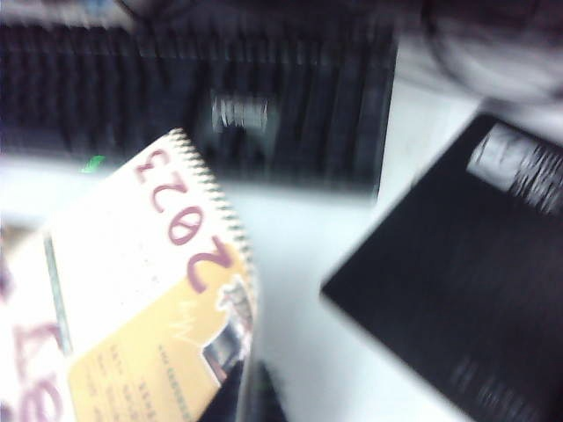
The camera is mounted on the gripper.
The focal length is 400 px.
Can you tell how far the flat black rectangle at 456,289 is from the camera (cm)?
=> 27.0
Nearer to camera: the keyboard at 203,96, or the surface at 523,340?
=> surface at 523,340
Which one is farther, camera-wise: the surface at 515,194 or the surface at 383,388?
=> surface at 515,194
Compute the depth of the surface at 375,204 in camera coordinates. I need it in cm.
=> 30.5
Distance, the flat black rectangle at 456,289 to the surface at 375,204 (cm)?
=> 8.2
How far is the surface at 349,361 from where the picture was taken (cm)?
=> 25.9
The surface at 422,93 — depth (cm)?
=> 34.5
